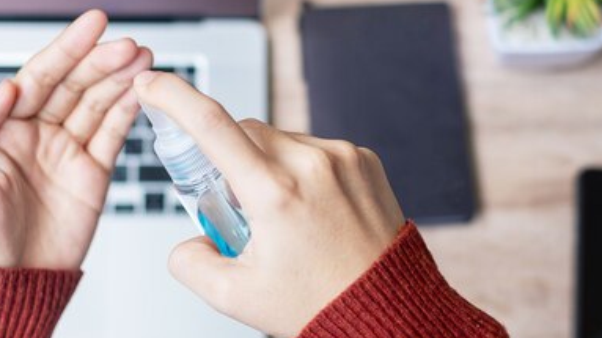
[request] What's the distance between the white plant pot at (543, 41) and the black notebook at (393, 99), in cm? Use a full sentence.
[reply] The estimated distance from the black notebook at (393, 99) to the white plant pot at (543, 41) is 10.3 cm.
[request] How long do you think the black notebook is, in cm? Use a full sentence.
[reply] Measured end to end, the black notebook is approximately 15.9 cm.
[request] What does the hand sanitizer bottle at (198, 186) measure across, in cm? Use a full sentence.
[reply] Edge to edge, the hand sanitizer bottle at (198, 186) spans 2.6 cm.
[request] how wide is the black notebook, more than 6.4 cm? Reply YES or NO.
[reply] YES.
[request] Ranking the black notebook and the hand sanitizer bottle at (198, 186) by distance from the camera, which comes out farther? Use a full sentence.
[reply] Comparing the black notebook with the hand sanitizer bottle at (198, 186), the object at greater depth is the black notebook.
